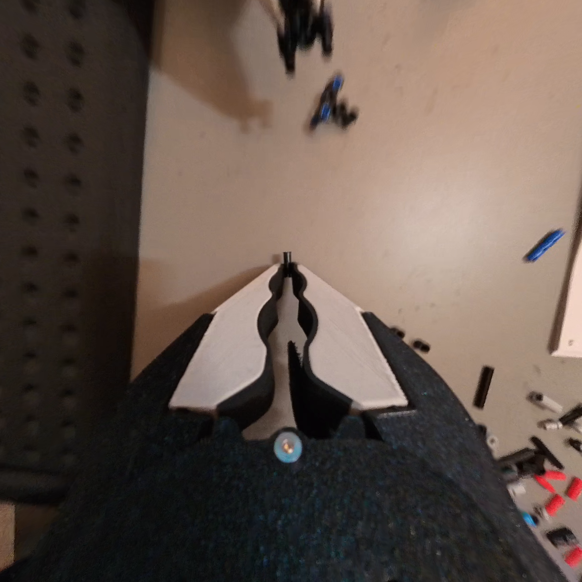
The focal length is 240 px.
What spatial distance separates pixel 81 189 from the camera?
0.457 ft

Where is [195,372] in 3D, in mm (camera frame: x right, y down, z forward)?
(-28, 24, 72)

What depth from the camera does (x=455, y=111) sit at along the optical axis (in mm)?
149

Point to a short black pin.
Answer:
[286, 259]

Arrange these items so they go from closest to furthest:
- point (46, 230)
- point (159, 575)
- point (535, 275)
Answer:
point (159, 575) → point (46, 230) → point (535, 275)

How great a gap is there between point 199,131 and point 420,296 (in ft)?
0.587

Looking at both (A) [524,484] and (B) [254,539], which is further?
(A) [524,484]

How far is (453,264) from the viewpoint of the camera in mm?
163

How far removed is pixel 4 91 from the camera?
13.1cm

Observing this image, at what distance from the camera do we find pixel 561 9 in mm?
140

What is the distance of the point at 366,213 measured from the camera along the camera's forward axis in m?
0.159

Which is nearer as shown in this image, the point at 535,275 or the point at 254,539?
the point at 254,539

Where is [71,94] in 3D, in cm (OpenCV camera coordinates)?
(-11.8, -10.6, 13.1)

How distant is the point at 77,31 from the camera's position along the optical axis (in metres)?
0.127

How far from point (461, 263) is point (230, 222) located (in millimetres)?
156

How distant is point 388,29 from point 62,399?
303mm

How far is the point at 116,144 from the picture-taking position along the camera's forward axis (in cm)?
14.0

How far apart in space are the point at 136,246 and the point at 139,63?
0.104m
